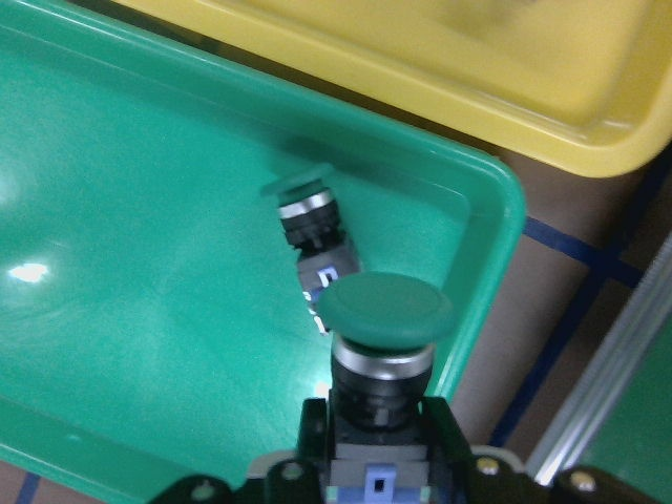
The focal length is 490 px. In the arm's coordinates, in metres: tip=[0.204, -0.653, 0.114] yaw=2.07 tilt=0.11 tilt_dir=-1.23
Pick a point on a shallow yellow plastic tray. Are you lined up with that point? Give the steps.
Shallow yellow plastic tray: at (559, 81)
Going straight down, the gripper lands at: (373, 427)
Gap right in the picture ≈ 0.092 m
Gap up in the picture ≈ 0.132 m
Picture right, in the arm's axes = (cos(yaw), sin(yaw)) = (cos(2.07), sin(2.07)) = (-0.479, 0.878)
Picture up, in the arm's axes = (-sin(yaw), cos(yaw)) = (-0.878, -0.479)
Move = gap right × picture right + gap up × picture up = 0.092 × (-0.479, 0.878) + 0.132 × (-0.878, -0.479) = (-0.160, 0.018) m
Goal = tip + move = (0.204, -0.653) + (-0.160, 0.018) = (0.044, -0.635) m
Distance to move = √((-0.160)² + 0.018²) = 0.161 m
Lined up (within 0.02 m)? 0.161 ≥ 0.02, so no
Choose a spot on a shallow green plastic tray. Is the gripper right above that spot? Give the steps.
Shallow green plastic tray: at (164, 354)
Going straight down, the gripper lands at: (373, 427)
Gap right in the picture ≈ -0.125 m
Gap up in the picture ≈ -0.010 m (measured parallel to the ground, though from here the point appears above the landing spot)
Picture right, in the arm's axes = (cos(yaw), sin(yaw)) = (cos(2.07), sin(2.07)) = (-0.479, 0.878)
Picture up, in the arm's axes = (-sin(yaw), cos(yaw)) = (-0.878, -0.479)
Move = gap right × picture right + gap up × picture up = -0.125 × (-0.479, 0.878) + (-0.010) × (-0.878, -0.479) = (0.069, -0.105) m
Goal = tip + move = (0.204, -0.653) + (0.069, -0.105) = (0.273, -0.758) m
Distance to move = √(0.069² + (-0.105)²) = 0.126 m
Lined up (within 0.02 m)? 0.126 ≥ 0.02, so no
